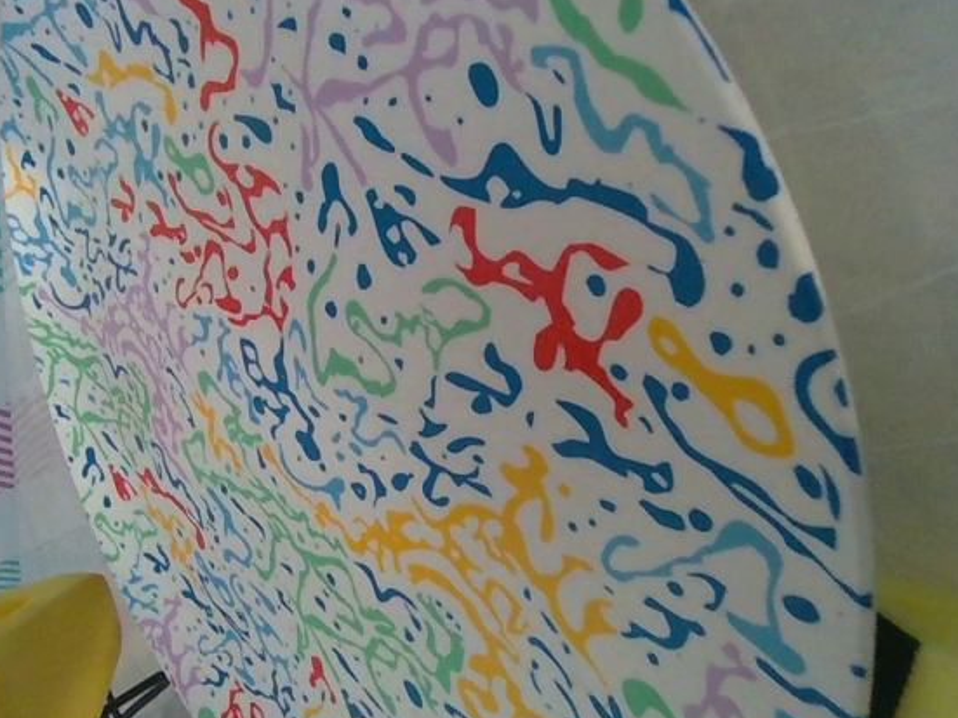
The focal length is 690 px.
How far does the arm still need to advance before the fingertips are even with the patterned plate located at (433,329) (inches)? Digits only. -> 1.3
aim check on the patterned plate located at (433,329), tolerance 0.5 inches
(yes/no) -> no
